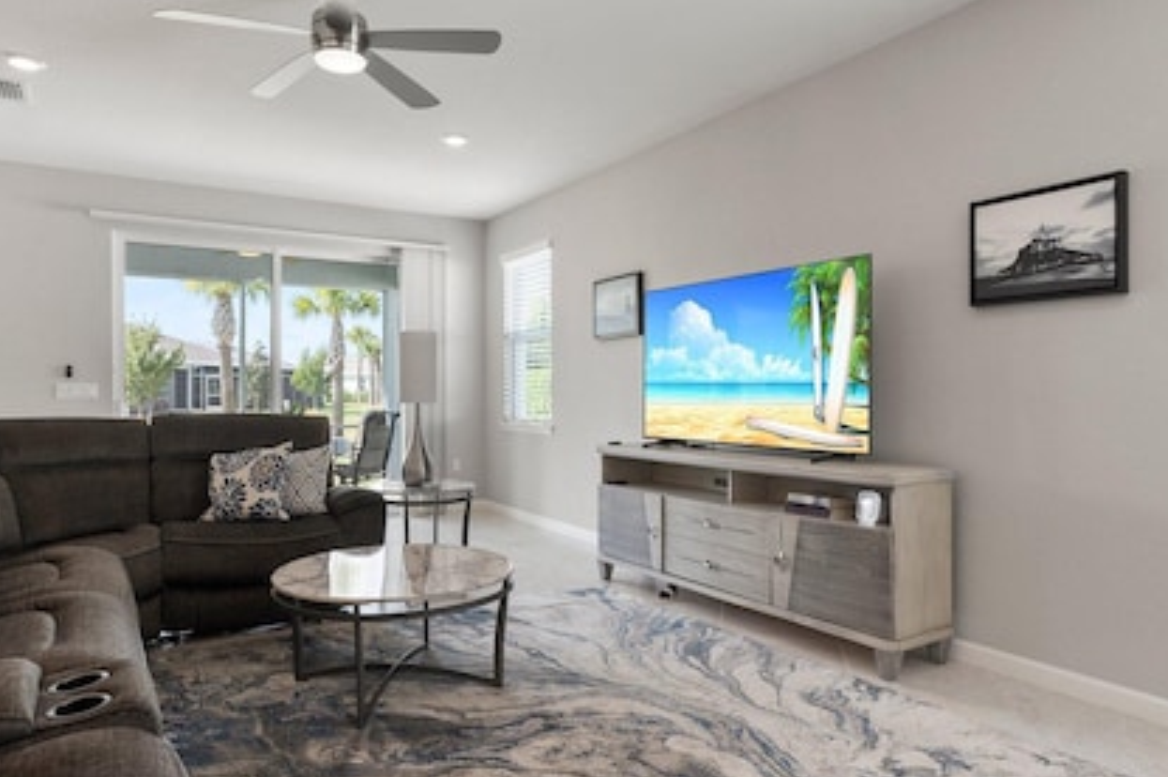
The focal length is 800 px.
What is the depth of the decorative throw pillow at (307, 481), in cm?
377.9
